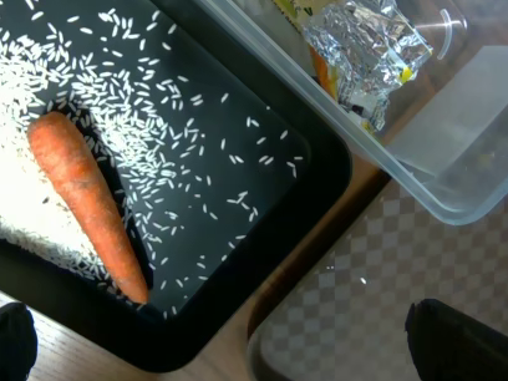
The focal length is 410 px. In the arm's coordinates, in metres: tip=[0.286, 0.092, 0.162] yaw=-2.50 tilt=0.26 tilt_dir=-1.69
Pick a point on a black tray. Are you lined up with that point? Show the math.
Black tray: pixel (158, 343)
Going straight down, the gripper lands at: (169, 162)
Gap right in the image ≈ -0.012 m
Gap up in the image ≈ -0.127 m
Image right, in the arm's axes = (cos(yaw), sin(yaw)) = (cos(-2.50), sin(-2.50)) = (-0.801, -0.598)
Image up, in the arm's axes = (-sin(yaw), cos(yaw)) = (0.598, -0.801)
Move = gap right × image right + gap up × image up = -0.012 × (-0.801, -0.598) + (-0.127) × (0.598, -0.801) = (-0.066, 0.109) m
Target = tip + move = (0.286, 0.092) + (-0.066, 0.109) = (0.220, 0.201) m
Length of the move = √((-0.066)² + 0.109²) = 0.127 m
Lined up (within 0.02 m)? 0.127 ≥ 0.02, so no
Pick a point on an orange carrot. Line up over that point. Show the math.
Orange carrot: pixel (59, 147)
Going straight down, the gripper lands at: (169, 162)
Gap right in the image ≈ -0.060 m
Gap up in the image ≈ 0.016 m
Image right, in the arm's axes = (cos(yaw), sin(yaw)) = (cos(-2.50), sin(-2.50)) = (-0.801, -0.598)
Image up, in the arm's axes = (-sin(yaw), cos(yaw)) = (0.598, -0.801)
Move = gap right × image right + gap up × image up = -0.060 × (-0.801, -0.598) + 0.016 × (0.598, -0.801) = (0.058, 0.023) m
Target = tip + move = (0.286, 0.092) + (0.058, 0.023) = (0.344, 0.115) m
Length of the move = √(0.058² + 0.023²) = 0.062 m
Lined up already (within 0.02 m)? 0.062 ≥ 0.02, so no
